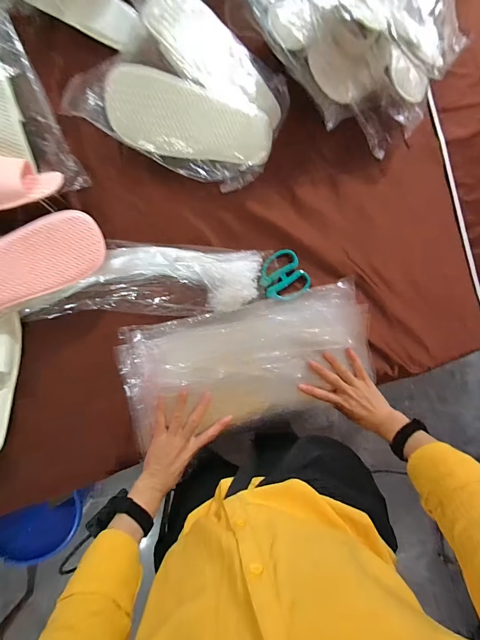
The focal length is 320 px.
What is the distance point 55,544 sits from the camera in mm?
878

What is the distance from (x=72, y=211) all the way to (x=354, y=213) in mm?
476

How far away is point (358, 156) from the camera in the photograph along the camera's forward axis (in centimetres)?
58.2

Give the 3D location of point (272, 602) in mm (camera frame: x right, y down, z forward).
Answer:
(25, 217, 243)

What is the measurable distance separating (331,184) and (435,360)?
0.388m

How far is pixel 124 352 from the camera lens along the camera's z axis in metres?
0.510

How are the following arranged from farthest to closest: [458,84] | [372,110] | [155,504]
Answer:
[458,84], [372,110], [155,504]

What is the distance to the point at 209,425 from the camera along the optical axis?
1.715 feet

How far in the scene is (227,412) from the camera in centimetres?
52.7

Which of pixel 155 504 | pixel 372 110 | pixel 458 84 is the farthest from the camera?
pixel 458 84

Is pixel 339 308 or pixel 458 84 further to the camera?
pixel 458 84

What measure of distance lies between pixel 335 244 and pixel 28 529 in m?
1.044

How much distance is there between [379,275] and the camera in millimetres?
591

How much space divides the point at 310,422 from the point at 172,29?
0.730m

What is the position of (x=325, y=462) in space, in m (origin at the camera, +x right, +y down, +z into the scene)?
(0.133, 0.222, 0.493)

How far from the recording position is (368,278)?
0.591 m

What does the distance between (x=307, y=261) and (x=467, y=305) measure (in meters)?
0.320

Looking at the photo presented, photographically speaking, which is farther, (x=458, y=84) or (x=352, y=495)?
(x=458, y=84)

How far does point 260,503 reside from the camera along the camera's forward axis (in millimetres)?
370

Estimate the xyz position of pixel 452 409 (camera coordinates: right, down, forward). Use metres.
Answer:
(0.947, 0.399, 1.406)

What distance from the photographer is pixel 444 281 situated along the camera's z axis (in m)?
0.603

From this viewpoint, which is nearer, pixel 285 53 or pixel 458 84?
pixel 285 53

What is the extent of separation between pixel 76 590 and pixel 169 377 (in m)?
0.272
